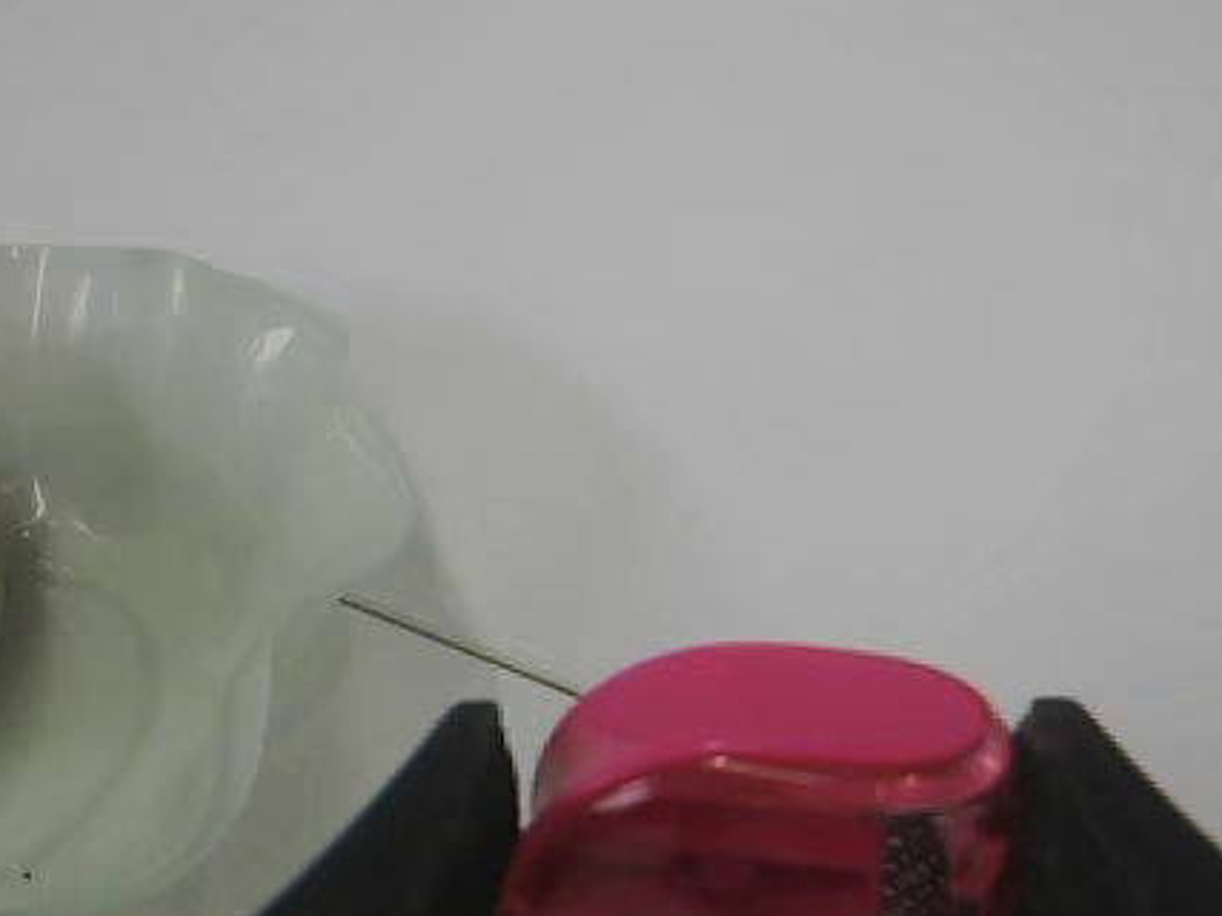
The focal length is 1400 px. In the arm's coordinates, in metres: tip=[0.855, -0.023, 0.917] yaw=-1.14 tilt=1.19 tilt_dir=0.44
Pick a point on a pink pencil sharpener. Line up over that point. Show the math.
Pink pencil sharpener: at (762, 871)
Where the gripper would land: (753, 738)
Gap right in the image ≈ 0.001 m
Gap up in the image ≈ -0.018 m
Image right, in the arm's axes = (cos(yaw), sin(yaw)) = (cos(-1.14), sin(-1.14)) = (0.418, -0.909)
Image up, in the arm's axes = (-sin(yaw), cos(yaw)) = (0.909, 0.418)
Move = gap right × image right + gap up × image up = 0.001 × (0.418, -0.909) + (-0.018) × (0.909, 0.418) = (-0.016, -0.008) m
Target = tip + move = (0.855, -0.023) + (-0.016, -0.008) = (0.839, -0.031) m
Distance to move = √((-0.016)² + (-0.008)²) = 0.018 m
Lined up before the move (within 0.02 m)? 0.018 < 0.02, so yes
